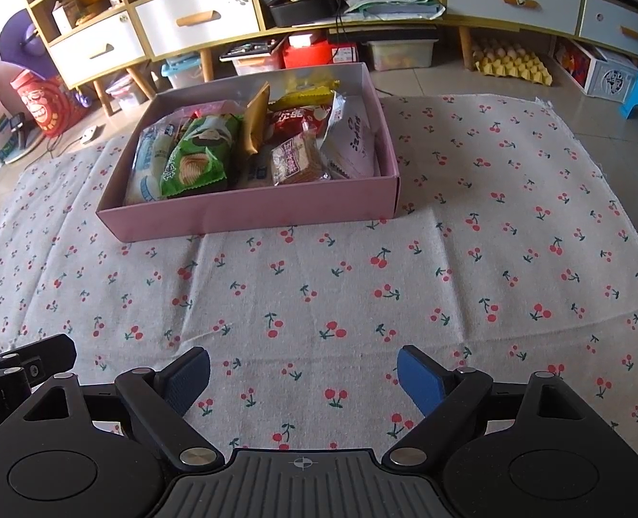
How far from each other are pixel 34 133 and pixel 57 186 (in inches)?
53.00

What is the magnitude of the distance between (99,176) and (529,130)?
1.618ft

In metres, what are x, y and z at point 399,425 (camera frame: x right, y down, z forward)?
(0.048, 0.097, 0.191)

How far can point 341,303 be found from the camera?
24.2 cm

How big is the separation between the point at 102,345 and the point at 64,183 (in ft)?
0.897

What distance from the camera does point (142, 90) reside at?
1.100 meters

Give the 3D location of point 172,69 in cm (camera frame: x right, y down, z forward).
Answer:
(-48.3, -64.1, 100.7)

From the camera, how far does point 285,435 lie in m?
0.194

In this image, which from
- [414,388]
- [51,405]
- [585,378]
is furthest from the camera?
[585,378]

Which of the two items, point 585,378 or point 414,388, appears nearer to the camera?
point 414,388

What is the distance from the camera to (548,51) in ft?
3.412

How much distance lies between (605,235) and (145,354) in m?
0.379

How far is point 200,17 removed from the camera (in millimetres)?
828

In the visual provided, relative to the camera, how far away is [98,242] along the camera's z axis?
0.989 ft

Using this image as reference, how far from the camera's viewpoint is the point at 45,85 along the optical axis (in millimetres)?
981

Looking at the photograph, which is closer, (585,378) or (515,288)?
(585,378)

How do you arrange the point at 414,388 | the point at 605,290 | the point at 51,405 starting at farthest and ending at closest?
the point at 605,290 → the point at 414,388 → the point at 51,405

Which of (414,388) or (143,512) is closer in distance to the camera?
(143,512)

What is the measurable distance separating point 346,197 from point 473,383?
19.1cm

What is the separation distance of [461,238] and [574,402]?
204 mm

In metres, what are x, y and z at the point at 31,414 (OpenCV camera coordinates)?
(-0.066, 0.036, 0.057)

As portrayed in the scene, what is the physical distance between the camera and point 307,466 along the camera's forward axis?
54 millimetres

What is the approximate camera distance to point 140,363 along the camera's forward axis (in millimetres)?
226
